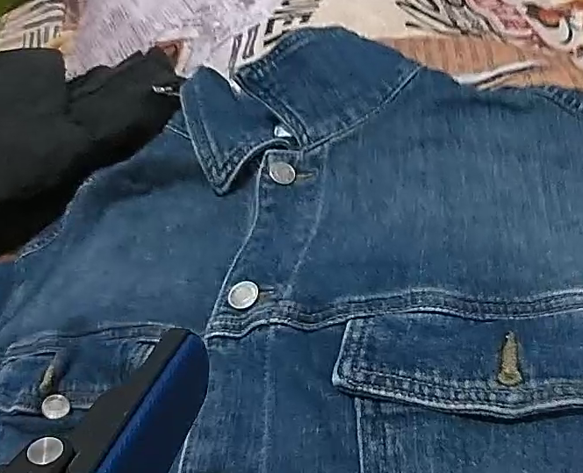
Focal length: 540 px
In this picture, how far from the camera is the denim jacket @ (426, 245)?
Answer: 0.253 m
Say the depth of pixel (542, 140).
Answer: 0.275 m
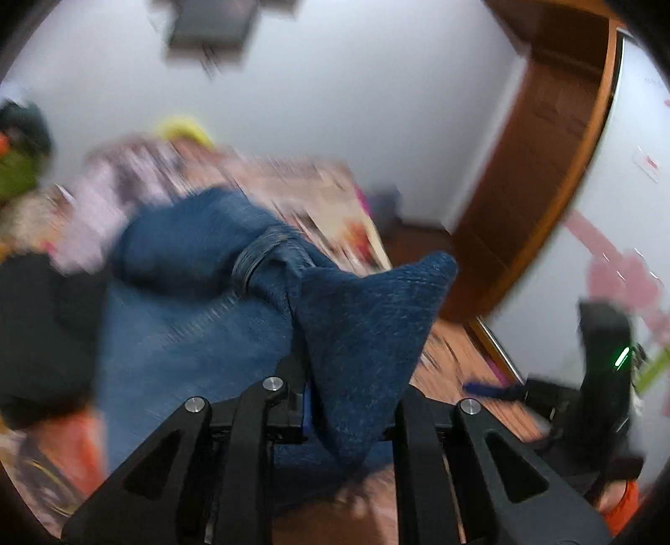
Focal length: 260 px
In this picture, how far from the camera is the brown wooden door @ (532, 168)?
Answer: 1.361 m
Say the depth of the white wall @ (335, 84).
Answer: 1.105 m
